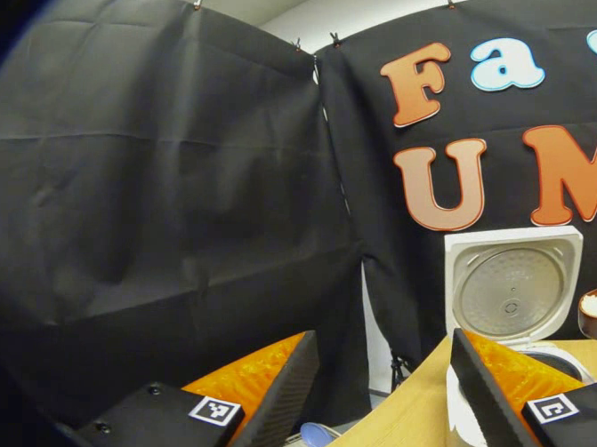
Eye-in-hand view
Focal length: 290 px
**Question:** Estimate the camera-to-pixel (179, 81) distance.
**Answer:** about 66.3 cm

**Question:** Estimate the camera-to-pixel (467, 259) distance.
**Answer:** about 36.9 cm

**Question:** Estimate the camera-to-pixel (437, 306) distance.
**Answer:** about 95.6 cm

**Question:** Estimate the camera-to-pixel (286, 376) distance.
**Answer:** about 10.4 cm

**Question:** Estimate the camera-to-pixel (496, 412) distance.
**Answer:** about 5.8 cm

